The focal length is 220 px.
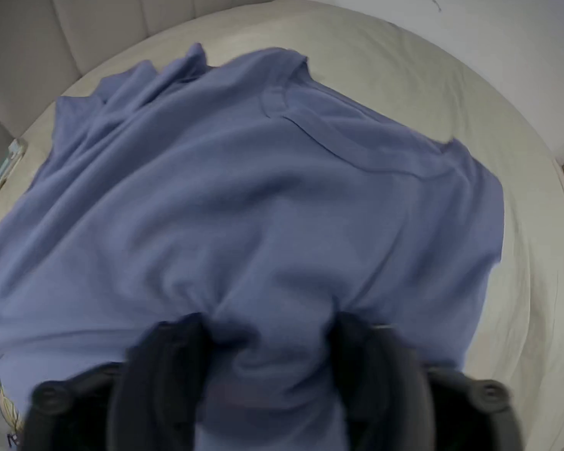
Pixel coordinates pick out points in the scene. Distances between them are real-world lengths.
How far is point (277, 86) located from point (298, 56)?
0.064m

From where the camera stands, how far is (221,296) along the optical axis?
129 millimetres

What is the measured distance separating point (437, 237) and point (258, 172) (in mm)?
161

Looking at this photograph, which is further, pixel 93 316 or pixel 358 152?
pixel 358 152

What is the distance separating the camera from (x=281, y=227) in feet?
0.479

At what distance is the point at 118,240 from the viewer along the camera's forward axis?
0.132 m

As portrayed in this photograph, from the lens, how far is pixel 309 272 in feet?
0.437

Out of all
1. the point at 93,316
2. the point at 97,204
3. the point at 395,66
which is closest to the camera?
the point at 93,316

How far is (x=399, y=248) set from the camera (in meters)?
0.152

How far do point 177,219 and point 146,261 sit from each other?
0.037m

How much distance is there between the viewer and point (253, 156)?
157mm

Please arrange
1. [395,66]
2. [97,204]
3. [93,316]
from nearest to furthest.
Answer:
[93,316] → [97,204] → [395,66]

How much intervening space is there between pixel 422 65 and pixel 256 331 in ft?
1.627

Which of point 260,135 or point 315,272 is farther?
point 260,135

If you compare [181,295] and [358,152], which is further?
[358,152]

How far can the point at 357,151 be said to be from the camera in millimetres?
177

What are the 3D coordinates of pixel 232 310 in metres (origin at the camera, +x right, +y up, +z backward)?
(-0.029, -0.051, -0.121)

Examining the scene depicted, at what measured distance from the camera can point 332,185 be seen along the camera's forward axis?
162 mm

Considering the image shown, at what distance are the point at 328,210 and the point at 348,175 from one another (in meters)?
0.036

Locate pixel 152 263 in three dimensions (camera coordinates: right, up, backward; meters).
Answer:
(-0.088, -0.026, -0.130)

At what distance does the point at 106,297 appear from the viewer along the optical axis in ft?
0.396

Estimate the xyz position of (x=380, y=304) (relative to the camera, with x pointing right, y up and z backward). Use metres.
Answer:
(0.072, -0.057, -0.141)

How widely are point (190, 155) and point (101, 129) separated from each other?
0.436 feet
